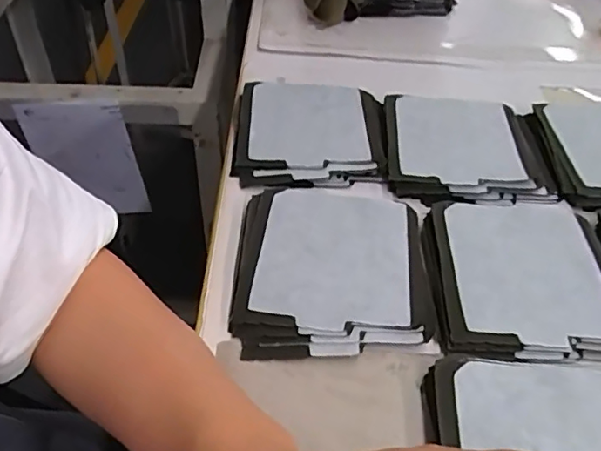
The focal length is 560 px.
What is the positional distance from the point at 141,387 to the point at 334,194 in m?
0.238

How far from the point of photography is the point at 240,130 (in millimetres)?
512

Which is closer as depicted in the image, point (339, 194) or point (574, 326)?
point (574, 326)

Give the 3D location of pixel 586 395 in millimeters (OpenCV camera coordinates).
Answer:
(170, 101, 332)

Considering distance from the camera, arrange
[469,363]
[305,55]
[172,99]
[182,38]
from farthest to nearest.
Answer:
[182,38] → [172,99] → [305,55] → [469,363]

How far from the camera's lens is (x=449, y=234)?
431 mm

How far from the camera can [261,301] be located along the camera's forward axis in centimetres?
37.4

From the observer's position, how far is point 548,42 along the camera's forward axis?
695 millimetres

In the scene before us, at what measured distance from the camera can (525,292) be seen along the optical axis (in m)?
0.386

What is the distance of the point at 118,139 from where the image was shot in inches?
31.07

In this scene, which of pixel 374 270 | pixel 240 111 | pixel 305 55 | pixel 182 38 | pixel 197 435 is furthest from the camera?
pixel 182 38

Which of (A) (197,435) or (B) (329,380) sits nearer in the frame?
(A) (197,435)

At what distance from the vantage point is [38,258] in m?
0.314

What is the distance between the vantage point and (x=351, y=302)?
378 mm

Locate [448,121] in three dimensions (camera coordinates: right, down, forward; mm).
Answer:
(141, -100, 534)

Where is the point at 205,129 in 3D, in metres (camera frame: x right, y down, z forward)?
(-0.133, -0.134, 0.779)

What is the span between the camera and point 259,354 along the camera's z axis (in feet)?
1.161

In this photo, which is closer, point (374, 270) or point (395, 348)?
point (395, 348)

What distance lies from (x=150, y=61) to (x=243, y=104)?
45.10 inches

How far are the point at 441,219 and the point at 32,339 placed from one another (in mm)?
301

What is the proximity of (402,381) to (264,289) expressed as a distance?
0.108 metres

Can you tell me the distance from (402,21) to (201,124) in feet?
0.991

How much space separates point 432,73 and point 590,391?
39.7 centimetres
